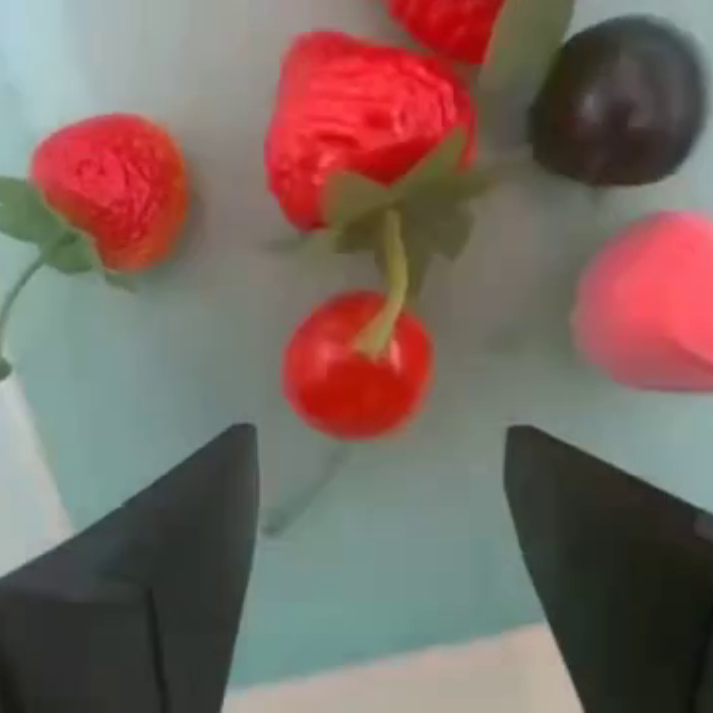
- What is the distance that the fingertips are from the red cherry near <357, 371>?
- 1.7cm
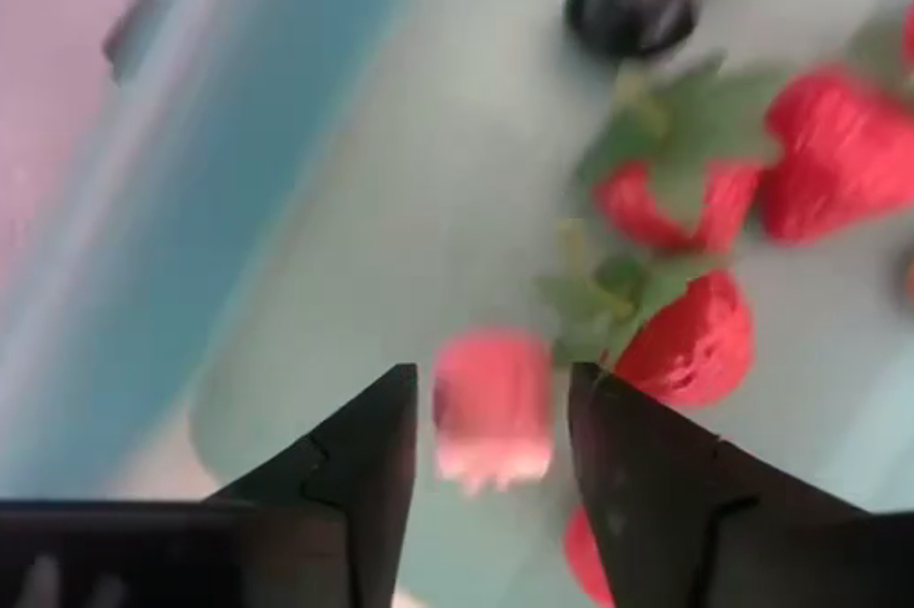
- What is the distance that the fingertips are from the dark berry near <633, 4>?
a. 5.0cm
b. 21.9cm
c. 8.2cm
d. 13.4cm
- c
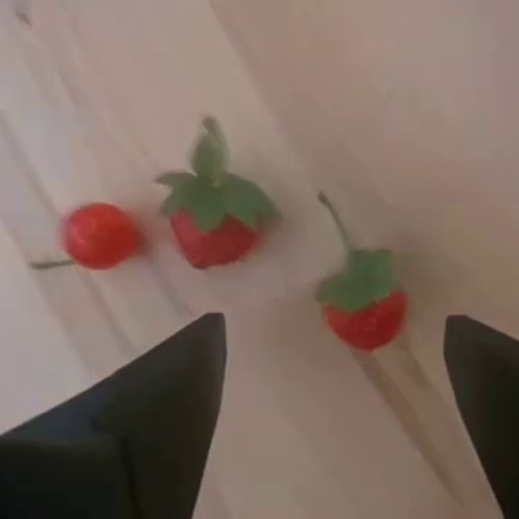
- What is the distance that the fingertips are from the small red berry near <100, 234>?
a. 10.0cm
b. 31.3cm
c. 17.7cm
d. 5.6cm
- a
